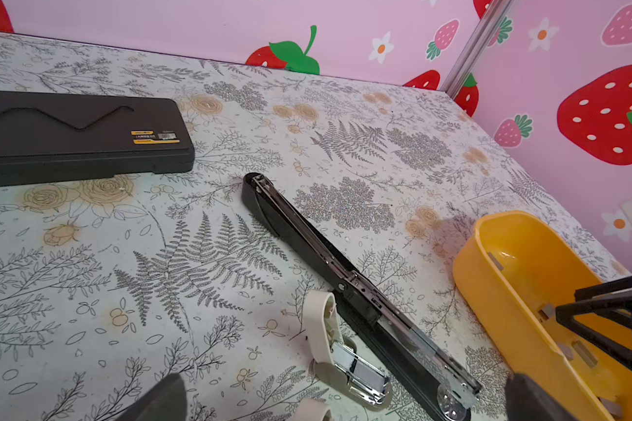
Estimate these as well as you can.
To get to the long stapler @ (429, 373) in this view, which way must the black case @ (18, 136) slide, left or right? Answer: right
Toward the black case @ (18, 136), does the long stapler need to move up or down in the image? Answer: up
